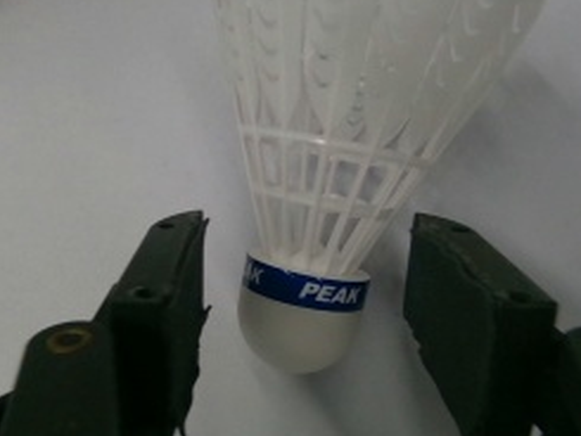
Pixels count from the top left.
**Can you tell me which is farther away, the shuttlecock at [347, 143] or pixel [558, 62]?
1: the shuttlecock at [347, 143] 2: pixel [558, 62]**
2

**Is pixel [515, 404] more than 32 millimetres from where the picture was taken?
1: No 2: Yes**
2

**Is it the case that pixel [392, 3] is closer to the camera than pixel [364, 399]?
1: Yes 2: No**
1

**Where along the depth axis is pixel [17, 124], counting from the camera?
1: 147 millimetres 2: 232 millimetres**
1

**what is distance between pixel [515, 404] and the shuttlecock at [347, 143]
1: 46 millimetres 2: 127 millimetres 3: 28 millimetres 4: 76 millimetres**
1

